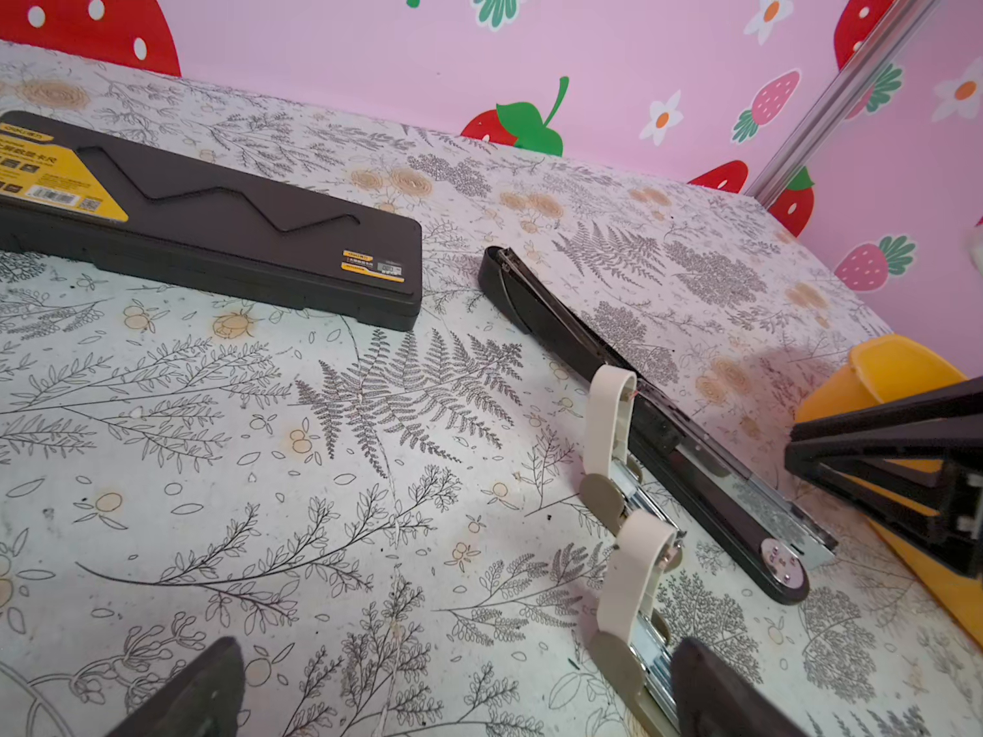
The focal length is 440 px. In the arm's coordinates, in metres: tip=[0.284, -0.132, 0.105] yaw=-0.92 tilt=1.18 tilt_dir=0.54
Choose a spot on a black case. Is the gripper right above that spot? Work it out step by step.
Black case: at (228, 232)
Going straight down, the gripper lands at: (386, 724)
Error right in the picture ~ -0.120 m
Error up in the picture ~ 0.216 m
Picture right, in the arm's axes = (cos(yaw), sin(yaw)) = (cos(-0.92), sin(-0.92)) = (0.606, -0.796)
Picture up, in the arm's axes = (-sin(yaw), cos(yaw)) = (0.796, 0.606)
Move = error right * picture right + error up * picture up = -0.120 * (0.606, -0.796) + 0.216 * (0.796, 0.606) = (0.099, 0.226) m
New position = tip + move = (0.284, -0.132) + (0.099, 0.226) = (0.383, 0.094) m
Length of the move = sqrt(0.099**2 + 0.226**2) = 0.247 m
Lined up (within 0.02 m)? 0.247 >= 0.02, so no
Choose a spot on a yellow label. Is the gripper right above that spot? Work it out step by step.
Yellow label: at (15, 128)
Going straight down, the gripper lands at: (386, 724)
Error right in the picture ~ -0.242 m
Error up in the picture ~ 0.253 m
Picture right, in the arm's axes = (cos(yaw), sin(yaw)) = (cos(-0.92), sin(-0.92)) = (0.606, -0.796)
Picture up, in the arm's axes = (-sin(yaw), cos(yaw)) = (0.796, 0.606)
Move = error right * picture right + error up * picture up = -0.242 * (0.606, -0.796) + 0.253 * (0.796, 0.606) = (0.055, 0.346) m
New position = tip + move = (0.284, -0.132) + (0.055, 0.346) = (0.339, 0.214) m
Length of the move = sqrt(0.055**2 + 0.346**2) = 0.350 m
Lined up (within 0.02 m)? 0.350 >= 0.02, so no
